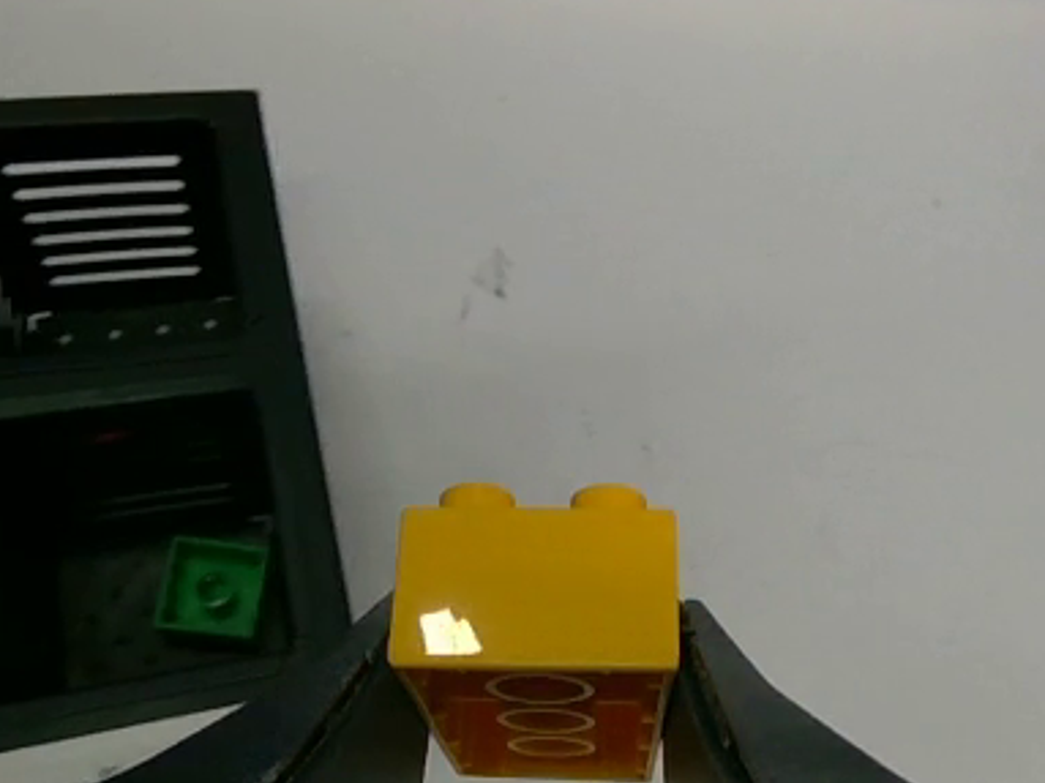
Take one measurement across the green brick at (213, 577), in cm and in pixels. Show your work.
Physical size ≈ 3.4 cm
Edge pixels: (206, 637), (218, 537)
Apparent size = √((218 - 206)² + (637 - 537)²) = 101 px
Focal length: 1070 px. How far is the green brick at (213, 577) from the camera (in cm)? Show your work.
Depth = focal length · physical size / apparent size = 1070 · 3.4 / 101 = 36.0 cm
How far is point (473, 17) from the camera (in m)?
0.528
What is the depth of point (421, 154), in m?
0.492
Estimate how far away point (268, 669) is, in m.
0.269
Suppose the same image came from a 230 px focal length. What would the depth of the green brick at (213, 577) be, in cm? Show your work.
Depth = focal length · physical size / apparent size = 230 · 3.4 / 101 = 7.7 cm
